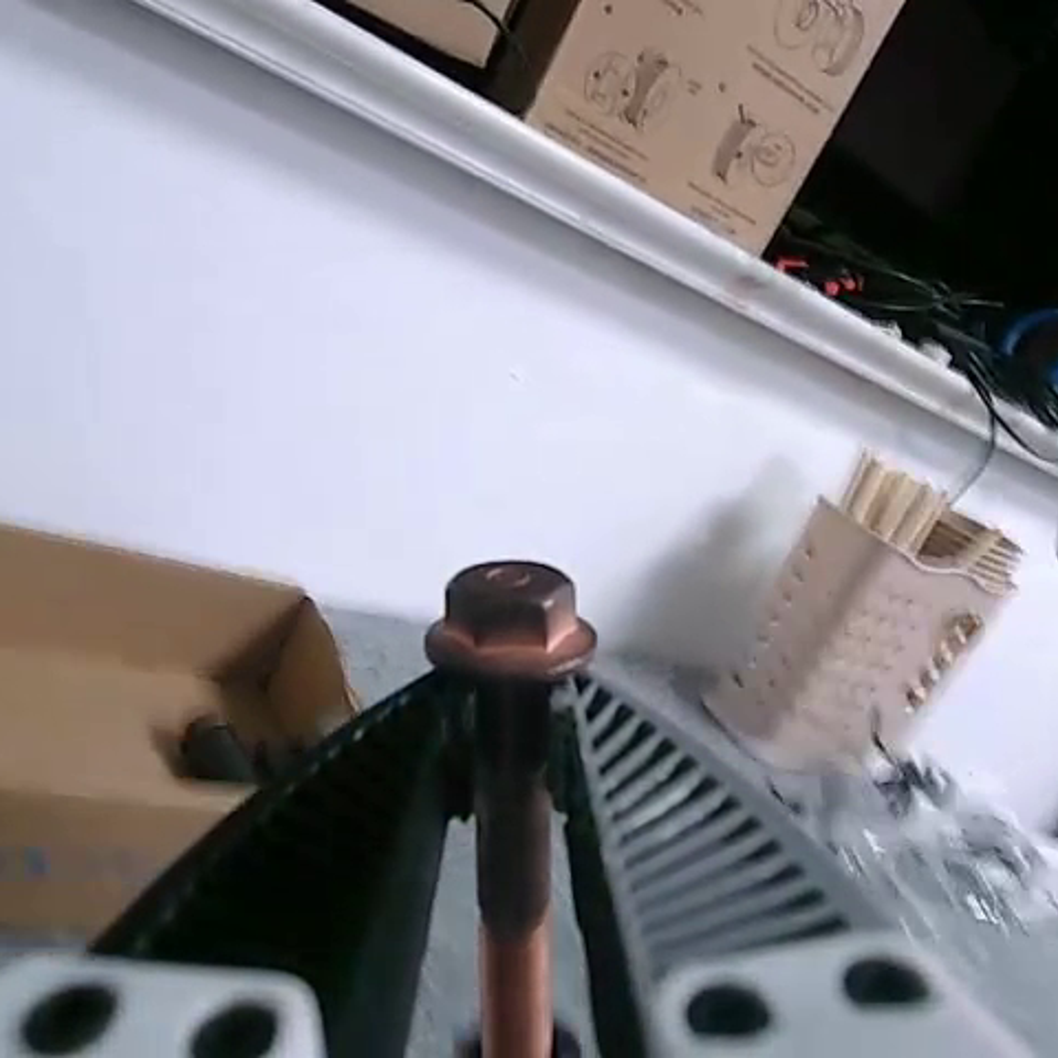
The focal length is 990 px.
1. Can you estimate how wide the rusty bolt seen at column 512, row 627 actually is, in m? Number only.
0.017
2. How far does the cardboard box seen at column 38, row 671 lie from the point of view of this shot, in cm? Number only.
36.5
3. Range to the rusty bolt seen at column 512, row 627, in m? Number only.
0.116
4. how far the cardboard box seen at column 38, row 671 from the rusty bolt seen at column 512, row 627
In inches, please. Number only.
12.2
